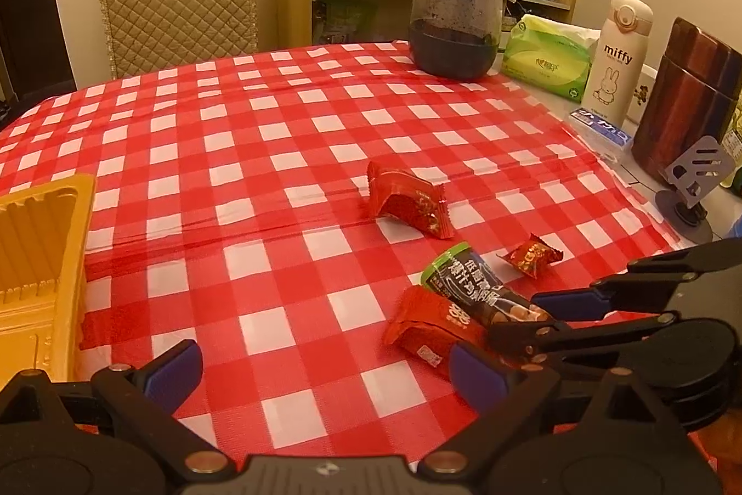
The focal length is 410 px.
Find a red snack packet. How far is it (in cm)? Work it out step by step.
Position in the image: (402, 196)
Opposite edges: (403, 221), (417, 177)
Size in the image = sqrt((417 - 403)**2 + (221 - 177)**2) = 46 px
Real size ~ 3.2 cm
Depth = focal length * real size / size in the image = 410 * 3.2 / 46 = 28.5 cm
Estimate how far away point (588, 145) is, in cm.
37.6
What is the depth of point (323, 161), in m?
0.349
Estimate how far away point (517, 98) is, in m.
0.462
